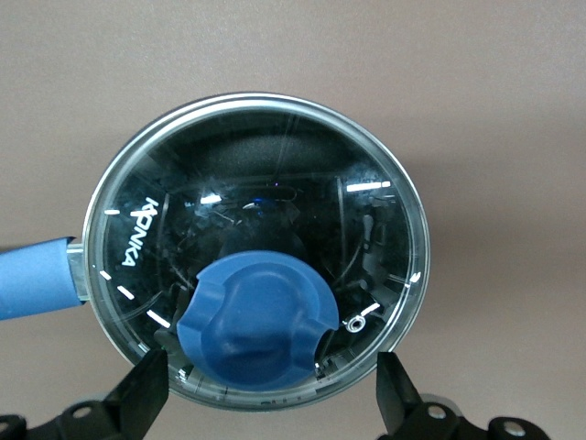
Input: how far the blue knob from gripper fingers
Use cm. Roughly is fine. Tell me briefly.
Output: Distance from the fingertips to the blue knob: 4 centimeters.
